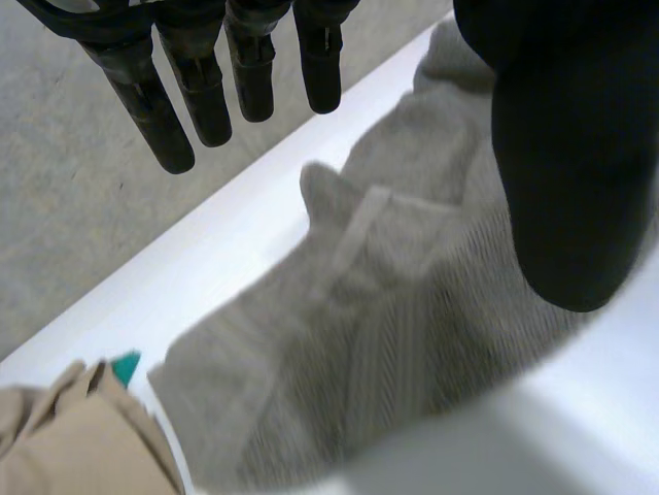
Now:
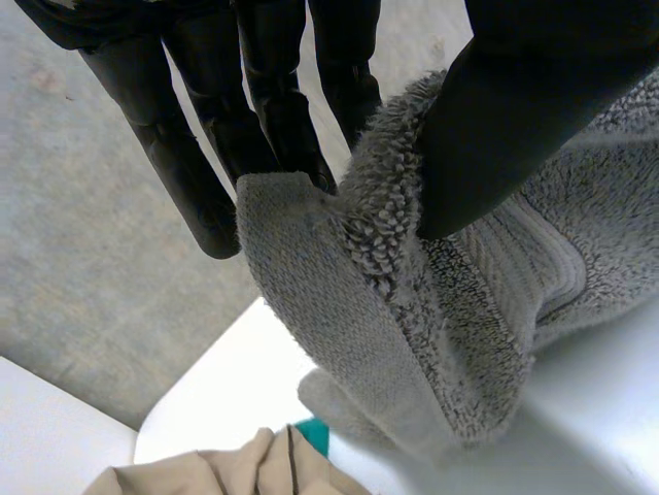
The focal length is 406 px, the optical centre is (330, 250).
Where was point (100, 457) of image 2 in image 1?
out of view
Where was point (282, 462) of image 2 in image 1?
[81, 389]
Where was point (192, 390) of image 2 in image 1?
[45, 341]
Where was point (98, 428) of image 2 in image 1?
out of view
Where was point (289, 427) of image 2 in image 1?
[103, 359]
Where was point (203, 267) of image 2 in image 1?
[73, 223]
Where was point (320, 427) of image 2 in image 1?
[132, 359]
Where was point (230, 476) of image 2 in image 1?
[36, 402]
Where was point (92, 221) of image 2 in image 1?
out of view
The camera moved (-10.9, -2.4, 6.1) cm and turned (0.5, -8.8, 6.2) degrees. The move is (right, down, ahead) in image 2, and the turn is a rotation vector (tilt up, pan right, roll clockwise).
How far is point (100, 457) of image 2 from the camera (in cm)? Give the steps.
Match in image 1: out of view, so can't triangulate
Depth by eye ≈ 54.8 cm
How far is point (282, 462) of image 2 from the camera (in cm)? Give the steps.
Match in image 1: (81, 389)
Lens distortion: small
Corrected for the turn = (81, 389) rotated by (-0.5, 8.8, -6.2) degrees = (174, 404)
Shift in x = 174 − 282 = -108 px
Pixels from centre = 174 − 330 = -156 px
Depth = (focal length × move right − pixels from centre × move ahead) / shift = (406 × (-10.9) − (-156) × 6.1) / (-108) = (-4425.4 − (-951.6)) / (-108) = -3473.8 / (-108) = 32.2 cm
